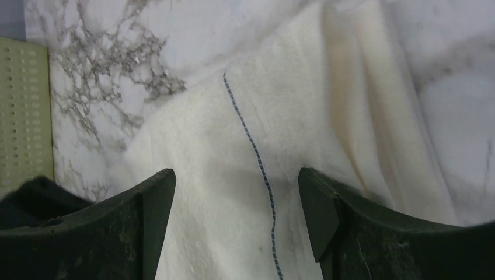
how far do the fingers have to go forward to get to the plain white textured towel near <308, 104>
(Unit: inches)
Estimated 1 inch.
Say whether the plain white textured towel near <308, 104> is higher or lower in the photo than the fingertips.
In the photo, the plain white textured towel near <308, 104> appears higher than the fingertips.
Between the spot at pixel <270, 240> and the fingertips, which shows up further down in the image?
In the image, the spot at pixel <270, 240> appears further down.
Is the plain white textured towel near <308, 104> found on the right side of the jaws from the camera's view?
yes
